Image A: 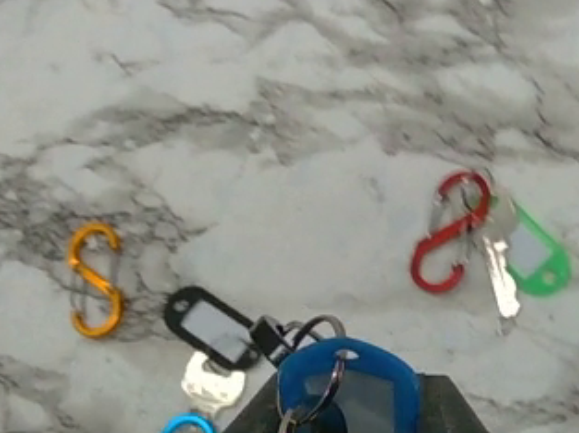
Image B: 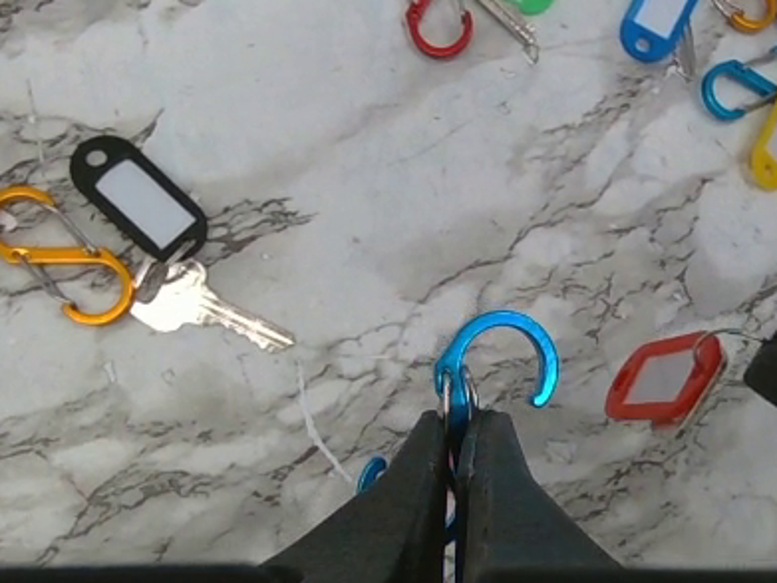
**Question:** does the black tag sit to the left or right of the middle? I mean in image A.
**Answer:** Left.

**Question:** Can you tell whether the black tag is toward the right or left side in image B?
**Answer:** Left.

